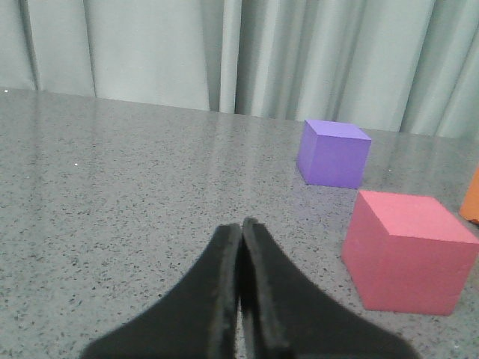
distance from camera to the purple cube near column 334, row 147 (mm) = 399
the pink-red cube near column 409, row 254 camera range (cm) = 22.8
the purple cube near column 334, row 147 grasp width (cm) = 7.9
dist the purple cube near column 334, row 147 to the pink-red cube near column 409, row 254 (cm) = 18.6
